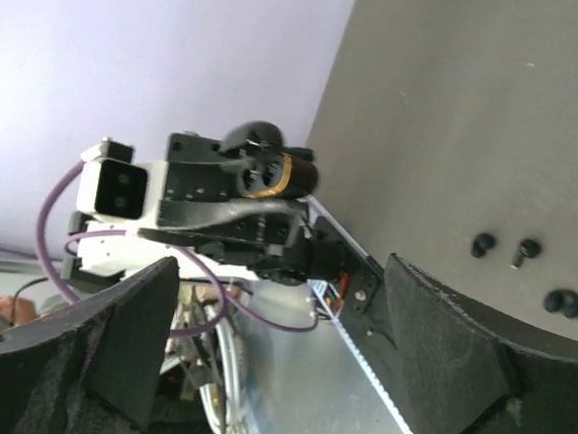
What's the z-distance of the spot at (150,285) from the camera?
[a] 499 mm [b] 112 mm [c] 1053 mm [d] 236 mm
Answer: b
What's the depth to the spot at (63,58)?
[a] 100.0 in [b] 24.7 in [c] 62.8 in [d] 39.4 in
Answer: b
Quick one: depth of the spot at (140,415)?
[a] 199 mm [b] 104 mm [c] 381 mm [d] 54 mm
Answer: b
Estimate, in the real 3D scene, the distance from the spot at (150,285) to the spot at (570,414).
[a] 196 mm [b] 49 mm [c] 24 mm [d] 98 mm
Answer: d
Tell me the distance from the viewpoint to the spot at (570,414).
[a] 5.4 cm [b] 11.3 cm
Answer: a
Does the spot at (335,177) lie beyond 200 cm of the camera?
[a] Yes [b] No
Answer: b
